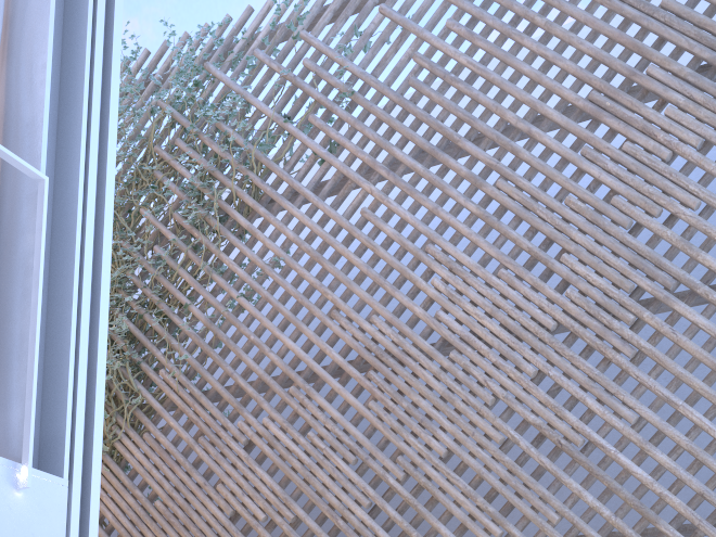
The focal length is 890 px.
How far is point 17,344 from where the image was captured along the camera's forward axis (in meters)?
1.61

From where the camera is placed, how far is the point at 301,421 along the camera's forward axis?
519 centimetres

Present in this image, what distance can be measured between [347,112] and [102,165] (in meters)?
2.22

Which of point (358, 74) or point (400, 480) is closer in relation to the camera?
point (400, 480)

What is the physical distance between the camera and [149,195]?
172 inches

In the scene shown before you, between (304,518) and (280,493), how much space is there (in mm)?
153

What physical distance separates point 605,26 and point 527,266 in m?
0.82

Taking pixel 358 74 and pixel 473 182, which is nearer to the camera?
pixel 473 182

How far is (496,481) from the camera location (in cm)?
301

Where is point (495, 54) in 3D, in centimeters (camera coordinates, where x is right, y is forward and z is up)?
(50, 383, 70)

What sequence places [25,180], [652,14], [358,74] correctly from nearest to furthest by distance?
[25,180] < [652,14] < [358,74]

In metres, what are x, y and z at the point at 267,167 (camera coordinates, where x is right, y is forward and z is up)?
(-0.36, 4.15, 0.36)

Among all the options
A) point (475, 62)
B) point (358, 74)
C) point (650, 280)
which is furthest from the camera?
point (358, 74)

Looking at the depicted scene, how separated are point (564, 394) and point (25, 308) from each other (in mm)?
3171

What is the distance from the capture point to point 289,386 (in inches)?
149

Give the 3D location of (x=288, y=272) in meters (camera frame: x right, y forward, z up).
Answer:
(-0.28, 3.93, -0.02)

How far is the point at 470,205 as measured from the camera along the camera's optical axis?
3.58m

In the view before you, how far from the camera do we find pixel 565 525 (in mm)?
4035

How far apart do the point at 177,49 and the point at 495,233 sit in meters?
1.68

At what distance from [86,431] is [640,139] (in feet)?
7.69

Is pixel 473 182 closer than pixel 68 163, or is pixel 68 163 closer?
pixel 68 163

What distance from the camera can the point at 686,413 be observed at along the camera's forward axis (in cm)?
284

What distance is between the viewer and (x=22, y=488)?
1446 millimetres
